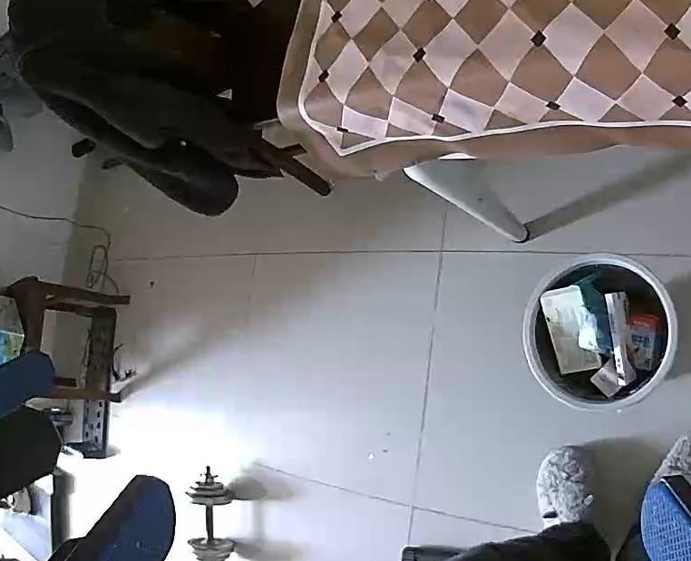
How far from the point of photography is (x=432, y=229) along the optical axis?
49.67 inches

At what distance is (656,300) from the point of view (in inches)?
30.87

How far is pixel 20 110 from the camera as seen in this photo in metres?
1.694

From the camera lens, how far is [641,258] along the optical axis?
3.221ft

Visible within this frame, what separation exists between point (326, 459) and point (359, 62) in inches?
39.61

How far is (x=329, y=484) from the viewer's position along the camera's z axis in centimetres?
128.5

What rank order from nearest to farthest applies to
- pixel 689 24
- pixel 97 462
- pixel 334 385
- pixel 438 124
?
pixel 689 24
pixel 438 124
pixel 334 385
pixel 97 462

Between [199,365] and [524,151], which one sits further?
[199,365]

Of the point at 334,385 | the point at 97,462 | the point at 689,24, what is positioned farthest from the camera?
the point at 97,462

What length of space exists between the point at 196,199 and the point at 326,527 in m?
0.834

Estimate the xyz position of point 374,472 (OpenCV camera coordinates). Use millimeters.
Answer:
(62, 438, 1222)

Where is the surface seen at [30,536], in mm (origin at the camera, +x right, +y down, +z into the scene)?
(-1514, 1147, 2111)

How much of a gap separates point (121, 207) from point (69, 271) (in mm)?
386

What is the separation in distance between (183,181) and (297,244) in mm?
410

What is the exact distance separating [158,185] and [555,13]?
0.934m

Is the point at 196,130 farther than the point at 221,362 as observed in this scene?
No

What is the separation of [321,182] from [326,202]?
54mm

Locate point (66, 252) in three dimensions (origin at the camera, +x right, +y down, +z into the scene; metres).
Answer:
(-1.189, -0.135, 2.168)

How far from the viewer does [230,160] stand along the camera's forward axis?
117.1 cm

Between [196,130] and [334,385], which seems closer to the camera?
[196,130]

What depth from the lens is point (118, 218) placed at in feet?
6.744

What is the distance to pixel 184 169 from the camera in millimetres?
1119

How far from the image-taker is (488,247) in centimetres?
117.4
